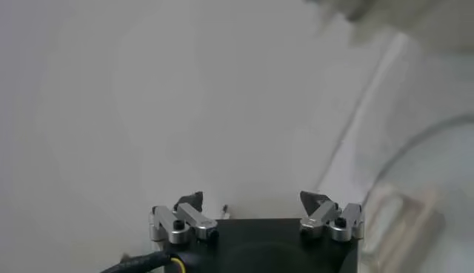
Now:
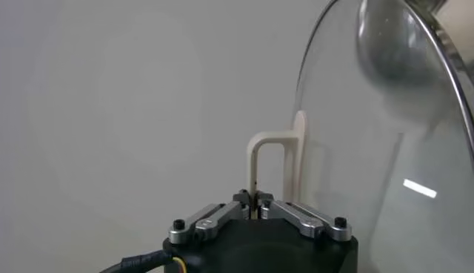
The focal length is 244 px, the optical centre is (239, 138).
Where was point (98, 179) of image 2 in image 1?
[94, 90]
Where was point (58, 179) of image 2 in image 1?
[61, 80]
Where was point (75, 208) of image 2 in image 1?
[67, 110]
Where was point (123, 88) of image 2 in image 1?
[136, 18]
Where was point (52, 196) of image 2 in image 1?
[52, 95]
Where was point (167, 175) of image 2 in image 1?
[150, 102]
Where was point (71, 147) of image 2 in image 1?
[80, 56]
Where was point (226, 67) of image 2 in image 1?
[221, 22]
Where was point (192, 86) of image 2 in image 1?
[191, 31]
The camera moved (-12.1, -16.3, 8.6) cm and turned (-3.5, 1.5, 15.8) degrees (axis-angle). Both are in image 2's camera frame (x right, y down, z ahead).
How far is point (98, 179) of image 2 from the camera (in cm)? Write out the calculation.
In image 1: (94, 90)
Lens distortion: small
Without the rotation = (94, 90) rotated by (3.5, -1.5, -15.8) degrees = (74, 117)
Shift in y = 117 - 179 = -62 px
Pixels from centre = 117 - 138 = -21 px
Depth = (focal length * move down - pixels from centre * move ahead) / shift = (244 * (-16.3) - (-21) * 8.6) / (-62) = (-3977.2 - (-180.6)) / (-62) = -3796.6 / (-62) = 61.2 cm
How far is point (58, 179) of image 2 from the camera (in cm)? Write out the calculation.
In image 1: (61, 80)
Lens distortion: small
Without the rotation = (61, 80) rotated by (3.5, -1.5, -15.8) degrees = (38, 116)
Shift in y = 116 - 179 = -63 px
Pixels from centre = 116 - 138 = -22 px
Depth = (focal length * move down - pixels from centre * move ahead) / shift = (244 * (-16.3) - (-22) * 8.6) / (-63) = (-3977.2 - (-189.2)) / (-63) = -3788 / (-63) = 60.1 cm
